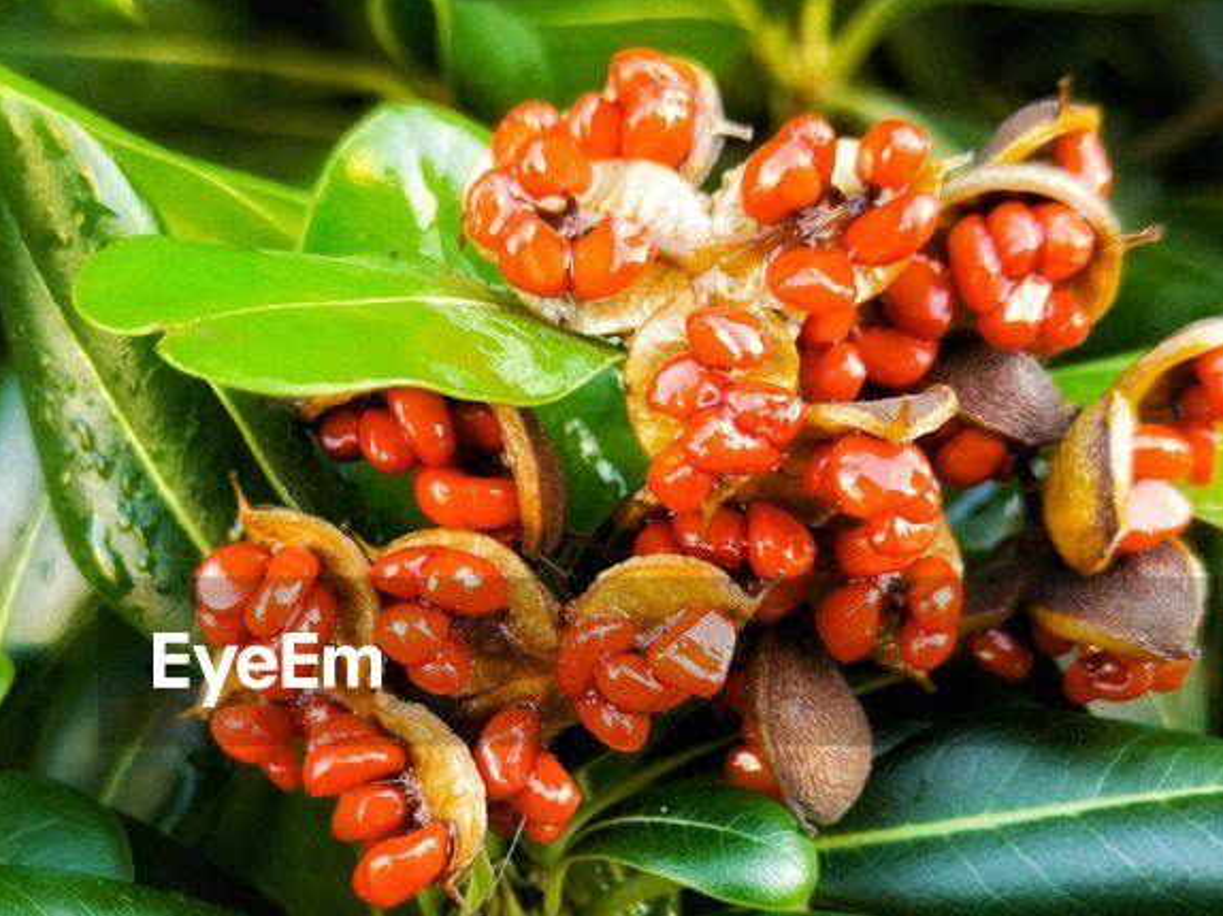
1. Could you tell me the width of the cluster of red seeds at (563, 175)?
1.5 centimeters
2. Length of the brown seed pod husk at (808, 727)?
1.6 centimeters
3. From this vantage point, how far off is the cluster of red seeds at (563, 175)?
15.3 centimeters
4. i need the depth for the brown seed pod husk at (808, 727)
16.5 centimeters
